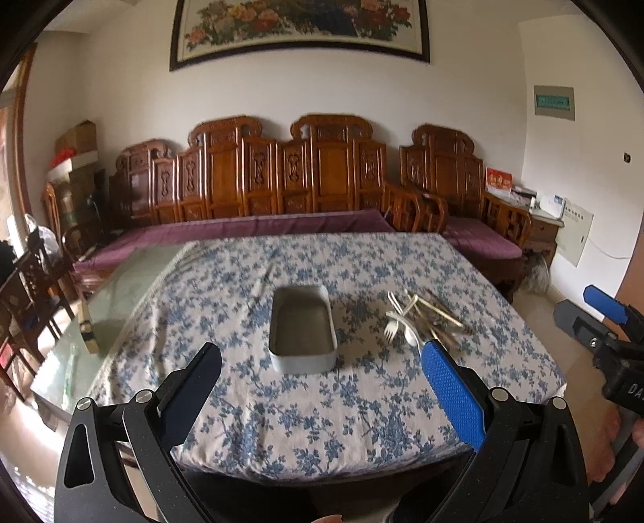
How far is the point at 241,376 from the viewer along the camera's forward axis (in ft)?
1.359

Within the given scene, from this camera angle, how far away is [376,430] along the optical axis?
32.5cm

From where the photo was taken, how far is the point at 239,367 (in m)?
0.433

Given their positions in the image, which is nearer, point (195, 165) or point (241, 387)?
point (241, 387)

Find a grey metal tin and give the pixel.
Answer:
(303, 330)

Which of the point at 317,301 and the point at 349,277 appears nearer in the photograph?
the point at 317,301

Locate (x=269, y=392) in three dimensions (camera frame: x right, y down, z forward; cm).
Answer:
(-9.0, 20.6, 38.8)

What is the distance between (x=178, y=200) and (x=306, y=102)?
42.62 inches

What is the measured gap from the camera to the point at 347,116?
133.5 cm

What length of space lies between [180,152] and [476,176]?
213.9 cm

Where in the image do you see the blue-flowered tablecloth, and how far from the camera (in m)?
(314, 406), 0.367 m

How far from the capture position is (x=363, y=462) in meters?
0.281

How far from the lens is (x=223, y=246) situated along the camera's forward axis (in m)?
0.882

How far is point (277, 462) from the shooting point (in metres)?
0.278

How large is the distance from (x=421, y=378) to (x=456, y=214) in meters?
1.540

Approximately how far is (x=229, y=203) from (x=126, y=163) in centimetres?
97.7

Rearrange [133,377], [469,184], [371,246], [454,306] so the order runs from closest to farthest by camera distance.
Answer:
[133,377]
[454,306]
[371,246]
[469,184]

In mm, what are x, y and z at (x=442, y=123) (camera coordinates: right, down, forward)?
(857, -1069, 1372)

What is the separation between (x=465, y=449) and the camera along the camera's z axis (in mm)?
300
